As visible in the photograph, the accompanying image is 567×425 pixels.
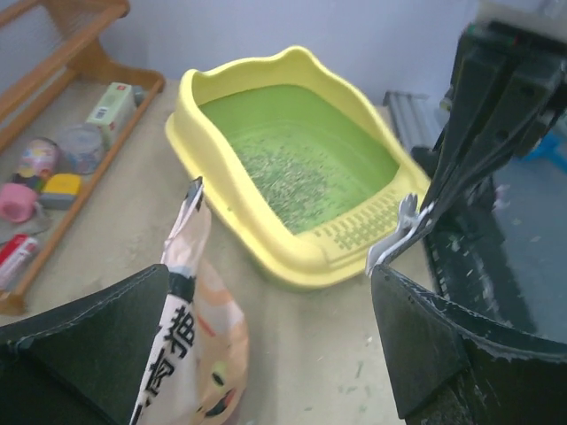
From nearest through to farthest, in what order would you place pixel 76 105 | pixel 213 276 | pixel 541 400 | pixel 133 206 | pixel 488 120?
pixel 541 400
pixel 488 120
pixel 213 276
pixel 133 206
pixel 76 105

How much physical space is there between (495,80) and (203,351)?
10.56 inches

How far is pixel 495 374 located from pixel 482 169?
0.23 meters

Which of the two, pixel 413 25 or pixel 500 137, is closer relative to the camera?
pixel 500 137

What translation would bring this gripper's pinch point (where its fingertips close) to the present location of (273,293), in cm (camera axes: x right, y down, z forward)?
(-1.0, 7.4, 28.8)

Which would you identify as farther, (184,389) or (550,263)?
(550,263)

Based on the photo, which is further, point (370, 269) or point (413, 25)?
point (413, 25)

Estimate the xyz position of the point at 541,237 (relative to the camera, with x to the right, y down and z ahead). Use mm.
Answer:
(404, 35, 542)

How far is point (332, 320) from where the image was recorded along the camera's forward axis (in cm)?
42.3

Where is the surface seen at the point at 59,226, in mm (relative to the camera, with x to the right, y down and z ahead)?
(-291, 14, 434)

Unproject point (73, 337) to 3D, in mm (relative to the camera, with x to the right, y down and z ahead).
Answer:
(-50, 29, 80)

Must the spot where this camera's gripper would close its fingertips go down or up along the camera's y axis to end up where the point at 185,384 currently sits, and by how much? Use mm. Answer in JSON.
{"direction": "down", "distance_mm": 87}

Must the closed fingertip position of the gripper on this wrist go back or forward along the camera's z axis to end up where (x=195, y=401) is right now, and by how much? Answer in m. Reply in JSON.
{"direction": "forward", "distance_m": 0.083}

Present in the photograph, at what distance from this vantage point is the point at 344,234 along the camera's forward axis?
397 millimetres

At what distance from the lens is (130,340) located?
0.359 feet

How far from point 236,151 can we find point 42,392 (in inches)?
21.50

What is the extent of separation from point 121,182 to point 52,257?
0.15 meters

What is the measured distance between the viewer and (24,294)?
383 millimetres

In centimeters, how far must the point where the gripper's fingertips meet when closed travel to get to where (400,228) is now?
15.1

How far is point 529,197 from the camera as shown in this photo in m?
0.60

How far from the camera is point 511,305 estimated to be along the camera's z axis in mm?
456

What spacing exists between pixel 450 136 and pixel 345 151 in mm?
355

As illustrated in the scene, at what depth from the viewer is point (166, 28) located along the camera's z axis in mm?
686

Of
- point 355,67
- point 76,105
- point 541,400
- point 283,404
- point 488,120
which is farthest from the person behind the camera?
point 355,67

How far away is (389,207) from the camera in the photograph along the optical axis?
1.421 feet

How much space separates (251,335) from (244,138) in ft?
1.16

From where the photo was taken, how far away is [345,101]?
53.5cm
